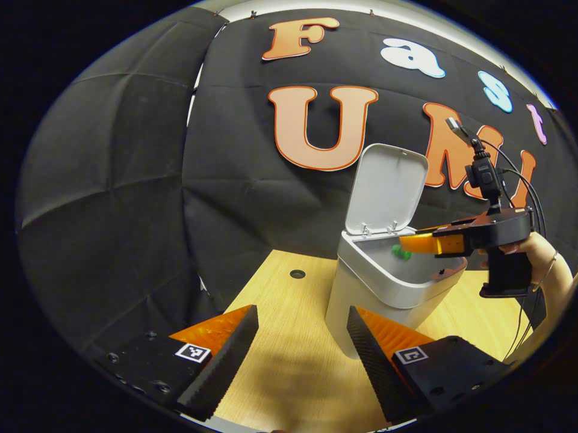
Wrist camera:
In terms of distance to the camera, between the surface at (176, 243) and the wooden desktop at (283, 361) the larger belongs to the surface at (176, 243).
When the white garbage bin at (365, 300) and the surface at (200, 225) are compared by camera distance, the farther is the surface at (200, 225).
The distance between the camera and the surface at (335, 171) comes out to 59 centimeters.
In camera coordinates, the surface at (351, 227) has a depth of 38 centimeters.
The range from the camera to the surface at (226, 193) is 67 centimeters.
